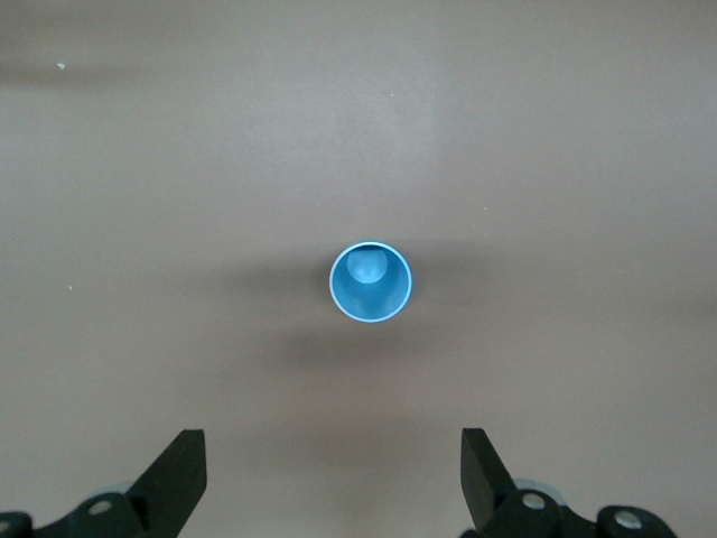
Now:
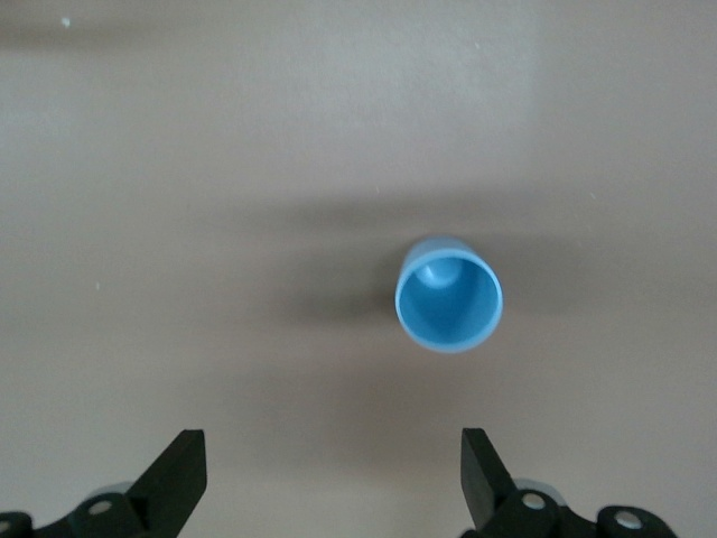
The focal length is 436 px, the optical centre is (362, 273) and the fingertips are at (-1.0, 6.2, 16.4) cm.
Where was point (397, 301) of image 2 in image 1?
[331, 281]
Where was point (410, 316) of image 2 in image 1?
[344, 299]
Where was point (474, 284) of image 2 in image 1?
[395, 275]
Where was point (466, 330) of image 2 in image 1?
[388, 306]
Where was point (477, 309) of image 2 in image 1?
[397, 292]
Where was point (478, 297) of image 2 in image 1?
[398, 281]
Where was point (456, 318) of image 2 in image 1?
[381, 299]
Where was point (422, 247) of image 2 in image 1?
[353, 246]
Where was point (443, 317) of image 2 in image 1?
[371, 300]
